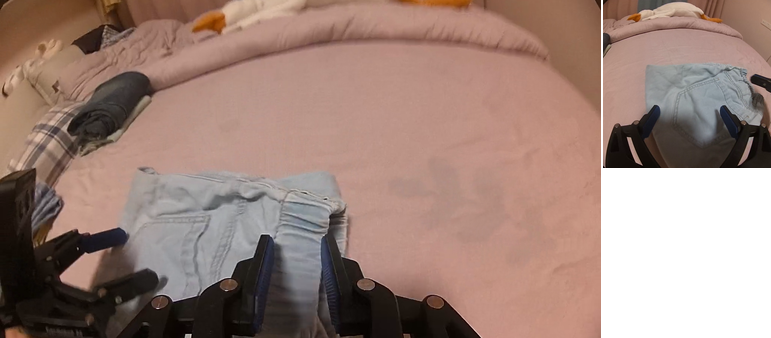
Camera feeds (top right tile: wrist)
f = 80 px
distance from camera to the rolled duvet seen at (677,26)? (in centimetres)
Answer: 40.3 cm.
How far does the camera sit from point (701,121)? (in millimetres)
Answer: 103 mm.
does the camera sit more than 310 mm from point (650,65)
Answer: No.
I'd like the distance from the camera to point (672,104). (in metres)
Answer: 0.115 m.
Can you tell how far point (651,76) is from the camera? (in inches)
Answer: 5.2 in.
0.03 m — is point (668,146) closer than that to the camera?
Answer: No.
